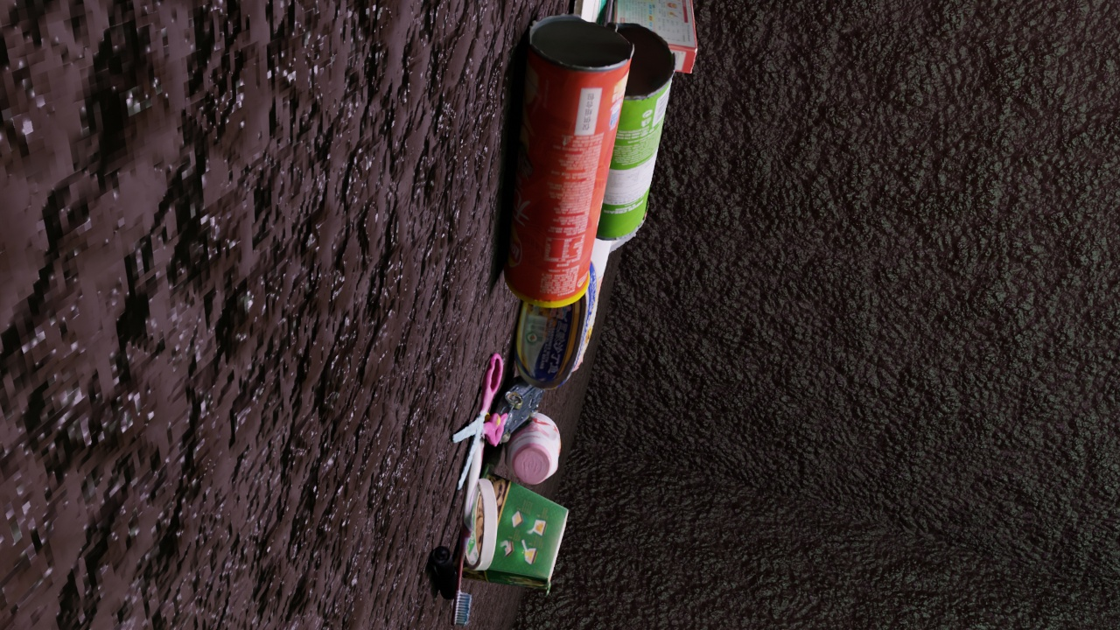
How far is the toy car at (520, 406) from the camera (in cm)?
87.1
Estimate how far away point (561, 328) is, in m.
0.818
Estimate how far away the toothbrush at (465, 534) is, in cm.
74.1
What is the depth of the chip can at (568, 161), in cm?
58.6
